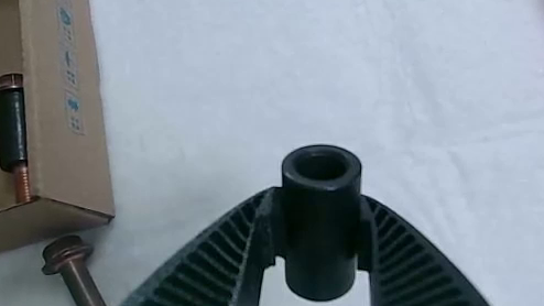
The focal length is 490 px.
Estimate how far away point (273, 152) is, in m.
0.23
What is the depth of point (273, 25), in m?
0.24
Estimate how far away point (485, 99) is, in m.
0.22
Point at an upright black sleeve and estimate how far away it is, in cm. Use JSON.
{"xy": [321, 200], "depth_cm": 12.2}
